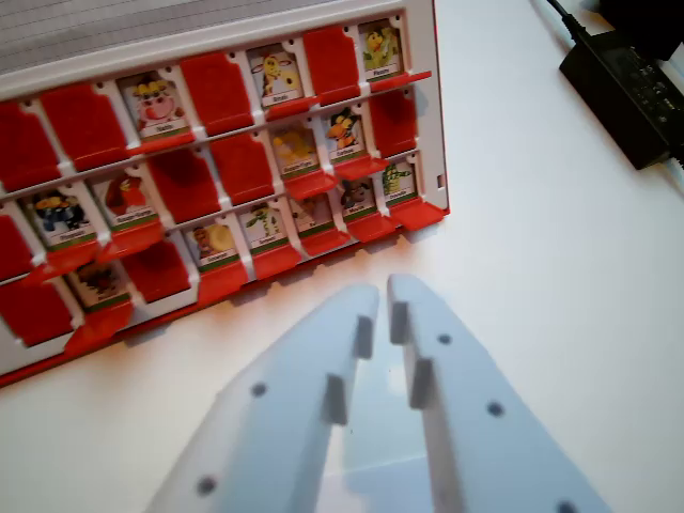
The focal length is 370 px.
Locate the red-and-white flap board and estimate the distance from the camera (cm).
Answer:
[230, 160], 20.0 cm

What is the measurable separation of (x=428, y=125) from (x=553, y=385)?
0.592 ft

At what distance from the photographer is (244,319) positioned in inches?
9.16

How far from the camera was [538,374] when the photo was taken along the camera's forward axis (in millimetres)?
234

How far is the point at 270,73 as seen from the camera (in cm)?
19.8

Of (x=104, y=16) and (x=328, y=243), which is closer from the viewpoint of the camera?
(x=104, y=16)

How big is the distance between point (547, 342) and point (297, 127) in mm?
208

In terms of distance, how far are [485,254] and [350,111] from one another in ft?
0.447

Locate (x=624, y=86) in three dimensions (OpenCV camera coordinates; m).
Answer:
(0.222, -0.128, 0.294)

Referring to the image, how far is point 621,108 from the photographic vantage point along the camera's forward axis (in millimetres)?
298

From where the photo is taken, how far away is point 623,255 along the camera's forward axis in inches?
10.61

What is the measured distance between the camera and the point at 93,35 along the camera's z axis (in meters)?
0.165

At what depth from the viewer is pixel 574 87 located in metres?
0.327

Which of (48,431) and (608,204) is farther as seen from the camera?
(608,204)

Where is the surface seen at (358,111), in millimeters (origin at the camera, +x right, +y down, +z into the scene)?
(7, -79, 217)

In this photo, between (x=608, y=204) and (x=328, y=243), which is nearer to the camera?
(x=328, y=243)

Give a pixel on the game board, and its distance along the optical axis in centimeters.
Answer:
[422,128], 23.1 centimeters

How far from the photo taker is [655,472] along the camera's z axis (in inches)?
8.50

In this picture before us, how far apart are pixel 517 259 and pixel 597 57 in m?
0.190

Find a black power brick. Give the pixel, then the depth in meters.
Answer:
(631,80), 0.297 meters
